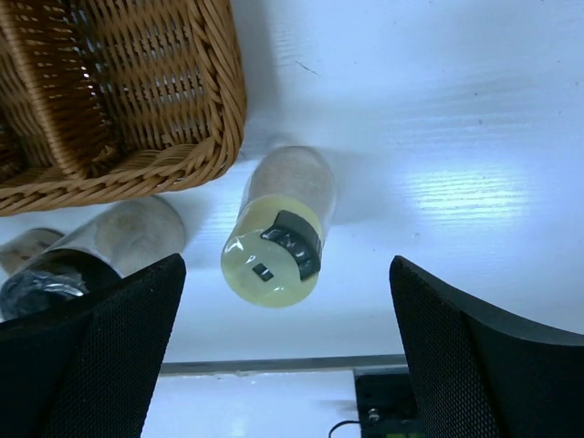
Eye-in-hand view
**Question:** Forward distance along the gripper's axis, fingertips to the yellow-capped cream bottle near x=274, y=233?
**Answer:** Approximately 1.5 cm.

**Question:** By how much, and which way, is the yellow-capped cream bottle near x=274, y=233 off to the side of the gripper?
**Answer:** 0.6 cm to the left to line up with the yellow-capped cream bottle near x=274, y=233.

